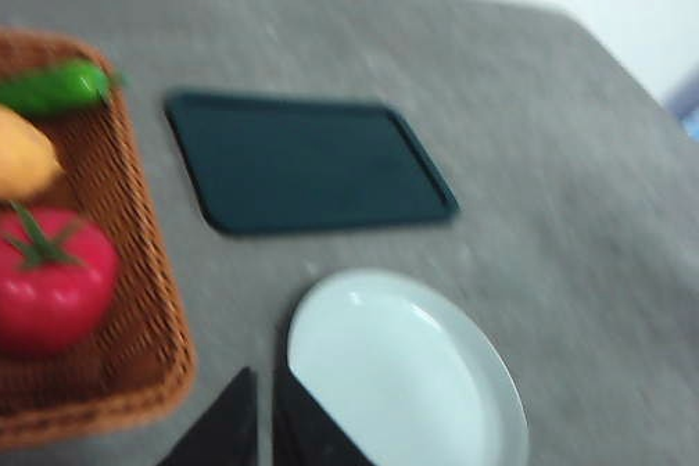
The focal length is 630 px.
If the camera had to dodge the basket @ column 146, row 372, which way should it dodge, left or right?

Right.

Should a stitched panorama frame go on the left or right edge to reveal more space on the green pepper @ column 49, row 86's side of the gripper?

Left.

